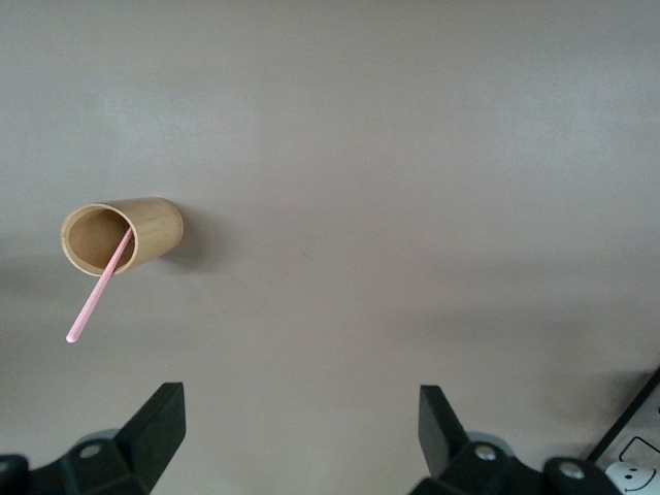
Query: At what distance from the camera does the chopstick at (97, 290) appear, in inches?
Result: I'd estimate 15.7 in.
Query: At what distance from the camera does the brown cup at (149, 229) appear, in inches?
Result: Roughly 17.5 in.
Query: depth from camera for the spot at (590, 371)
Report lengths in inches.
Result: It's 22.4 in away.
